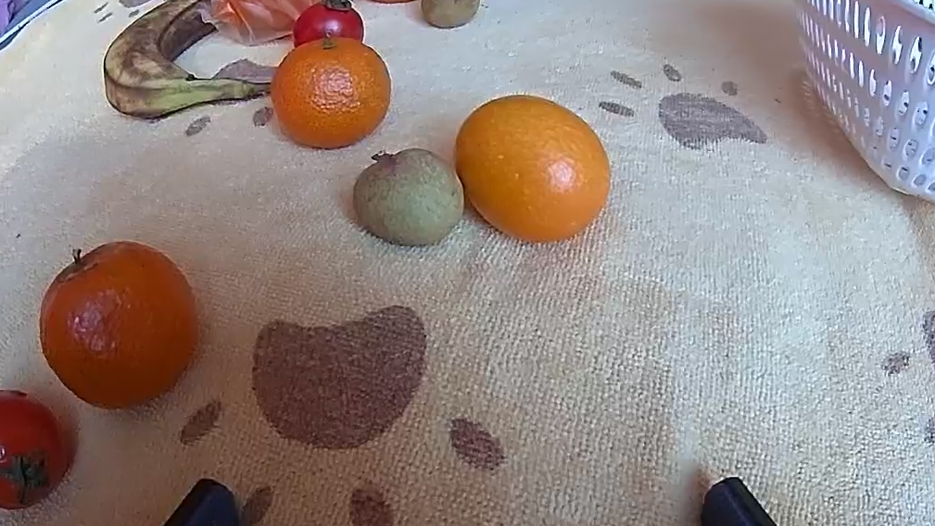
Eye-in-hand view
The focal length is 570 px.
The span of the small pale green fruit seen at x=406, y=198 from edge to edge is 0.03 m.
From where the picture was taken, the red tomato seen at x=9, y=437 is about 0.09 m away.
